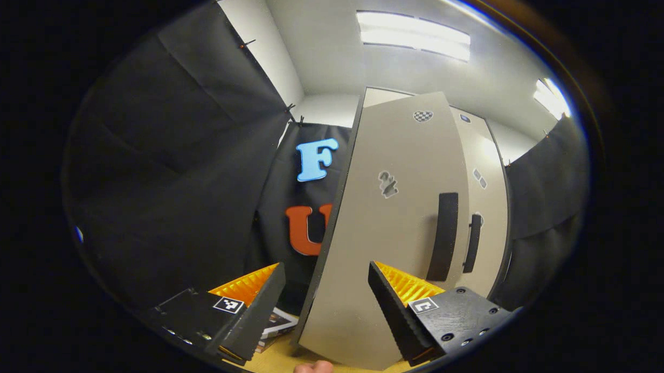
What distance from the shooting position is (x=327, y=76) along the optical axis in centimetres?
159.1

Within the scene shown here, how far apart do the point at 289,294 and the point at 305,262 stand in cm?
21.4

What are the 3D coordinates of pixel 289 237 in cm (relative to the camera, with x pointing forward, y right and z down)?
(77.2, -20.1, 27.8)

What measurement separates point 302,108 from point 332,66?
0.67 meters

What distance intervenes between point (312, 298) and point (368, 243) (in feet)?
0.58

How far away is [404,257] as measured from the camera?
26.8cm

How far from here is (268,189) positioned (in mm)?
836

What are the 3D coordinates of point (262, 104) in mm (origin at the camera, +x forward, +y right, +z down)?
(782, -373, -509)

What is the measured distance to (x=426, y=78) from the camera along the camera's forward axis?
1.28m

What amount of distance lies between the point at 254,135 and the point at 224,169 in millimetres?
278

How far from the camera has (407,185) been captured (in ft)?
1.05

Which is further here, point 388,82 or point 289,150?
point 388,82

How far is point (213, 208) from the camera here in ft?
1.82

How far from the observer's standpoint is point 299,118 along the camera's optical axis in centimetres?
122.4

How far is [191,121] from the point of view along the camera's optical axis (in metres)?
0.42

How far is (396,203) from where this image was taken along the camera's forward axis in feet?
1.04

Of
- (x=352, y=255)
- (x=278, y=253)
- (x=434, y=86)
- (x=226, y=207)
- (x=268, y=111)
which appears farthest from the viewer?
(x=434, y=86)

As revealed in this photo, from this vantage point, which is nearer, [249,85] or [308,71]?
[249,85]

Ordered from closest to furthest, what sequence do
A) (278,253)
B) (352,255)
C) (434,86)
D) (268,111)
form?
(352,255), (278,253), (268,111), (434,86)

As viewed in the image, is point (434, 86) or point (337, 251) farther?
point (434, 86)

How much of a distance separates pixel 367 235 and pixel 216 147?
0.65 meters

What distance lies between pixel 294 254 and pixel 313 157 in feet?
1.88

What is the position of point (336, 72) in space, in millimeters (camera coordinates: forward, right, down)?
(1507, 58, -1428)
